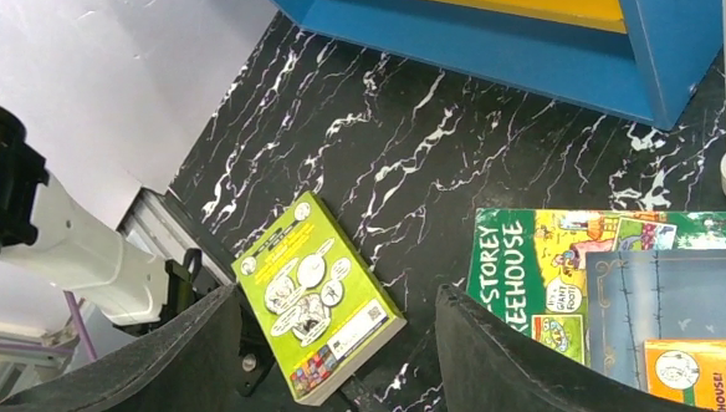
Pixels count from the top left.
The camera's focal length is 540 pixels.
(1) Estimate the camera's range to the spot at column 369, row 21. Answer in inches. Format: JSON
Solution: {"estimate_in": 26.8}
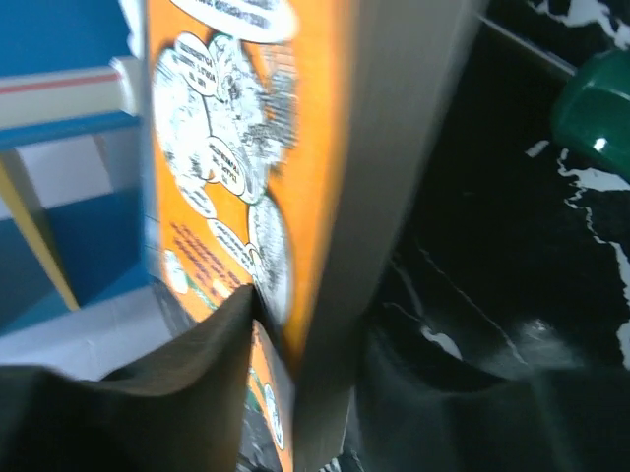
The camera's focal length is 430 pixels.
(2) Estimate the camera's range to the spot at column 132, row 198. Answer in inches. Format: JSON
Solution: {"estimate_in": 24.3}
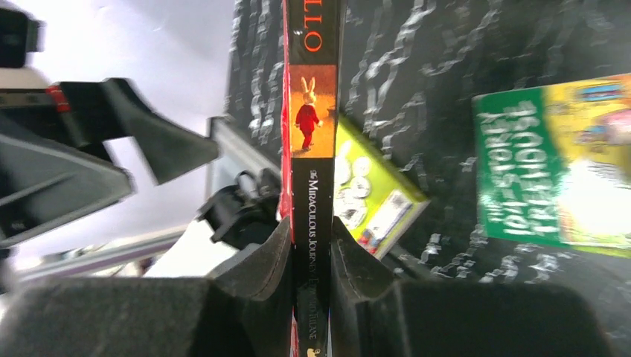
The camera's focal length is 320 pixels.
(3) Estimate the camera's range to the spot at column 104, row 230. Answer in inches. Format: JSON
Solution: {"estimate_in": 27.3}
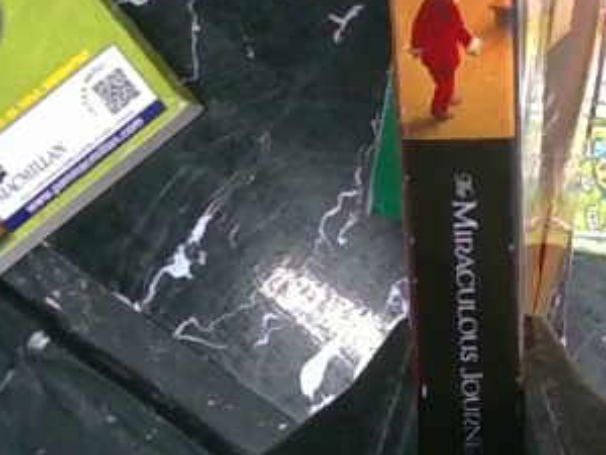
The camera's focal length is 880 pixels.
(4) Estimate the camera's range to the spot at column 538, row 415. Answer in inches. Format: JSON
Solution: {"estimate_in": 3.7}
